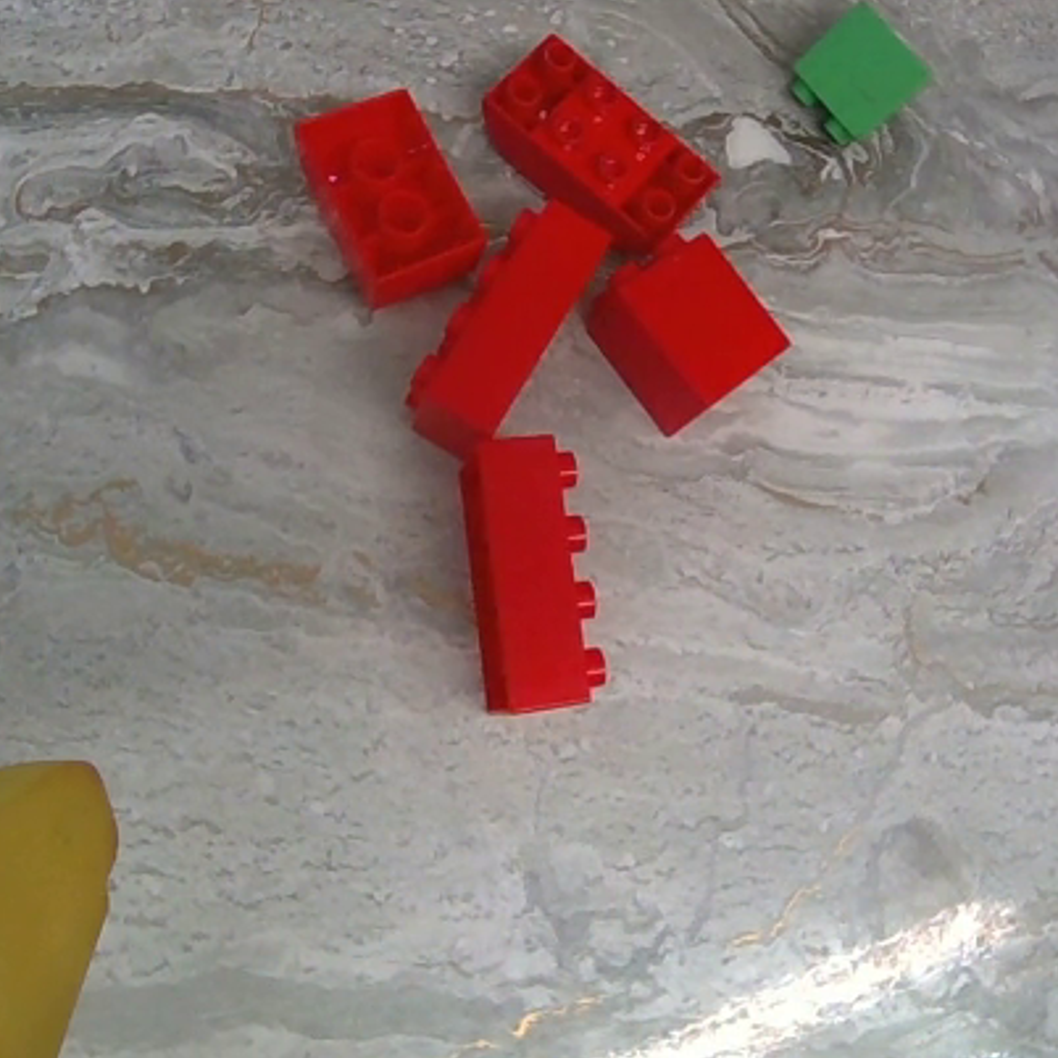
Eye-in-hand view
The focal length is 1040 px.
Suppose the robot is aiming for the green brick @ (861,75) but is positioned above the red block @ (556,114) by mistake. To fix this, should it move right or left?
right

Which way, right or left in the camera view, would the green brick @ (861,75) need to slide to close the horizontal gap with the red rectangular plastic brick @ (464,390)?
left

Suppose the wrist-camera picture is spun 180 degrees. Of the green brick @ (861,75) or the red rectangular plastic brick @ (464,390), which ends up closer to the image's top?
the red rectangular plastic brick

